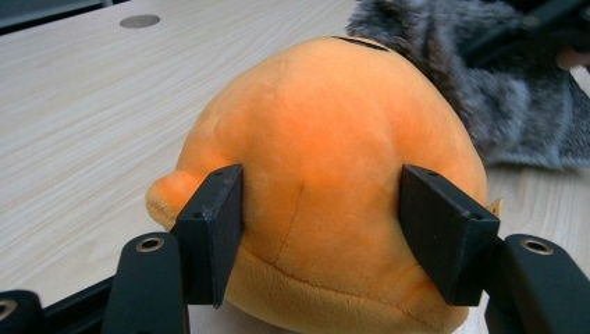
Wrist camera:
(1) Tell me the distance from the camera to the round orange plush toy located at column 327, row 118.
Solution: 8.7cm
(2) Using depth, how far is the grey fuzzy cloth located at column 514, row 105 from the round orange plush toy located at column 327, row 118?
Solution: 12.5cm
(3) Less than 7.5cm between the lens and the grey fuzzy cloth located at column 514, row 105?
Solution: no
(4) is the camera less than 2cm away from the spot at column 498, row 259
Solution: no
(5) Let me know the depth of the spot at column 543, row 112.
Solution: 16.8cm
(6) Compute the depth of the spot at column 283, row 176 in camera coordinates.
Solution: 8.6cm
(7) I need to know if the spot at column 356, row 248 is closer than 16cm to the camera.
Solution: yes
